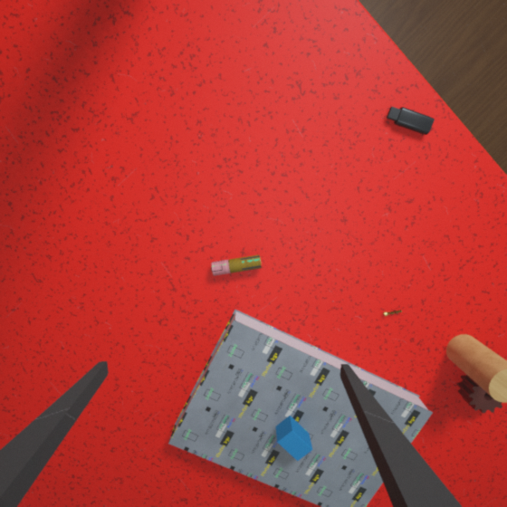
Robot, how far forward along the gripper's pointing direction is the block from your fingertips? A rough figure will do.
Approximately 6 inches
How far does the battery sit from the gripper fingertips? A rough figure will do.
Approximately 8 inches
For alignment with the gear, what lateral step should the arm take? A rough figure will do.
Right by 10 inches
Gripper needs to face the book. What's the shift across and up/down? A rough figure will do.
Right by 1 inch / down by 6 inches
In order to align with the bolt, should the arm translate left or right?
Right
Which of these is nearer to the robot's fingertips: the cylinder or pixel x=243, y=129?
Pixel x=243, y=129
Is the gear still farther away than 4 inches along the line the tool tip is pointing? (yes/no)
Yes
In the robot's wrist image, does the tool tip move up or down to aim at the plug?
Up
